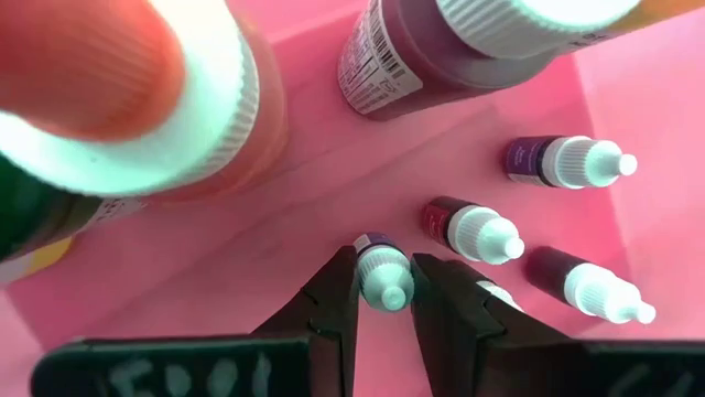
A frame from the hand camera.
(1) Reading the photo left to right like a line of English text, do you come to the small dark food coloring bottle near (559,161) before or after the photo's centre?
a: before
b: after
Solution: b
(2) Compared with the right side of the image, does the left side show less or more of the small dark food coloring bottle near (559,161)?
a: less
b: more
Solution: a
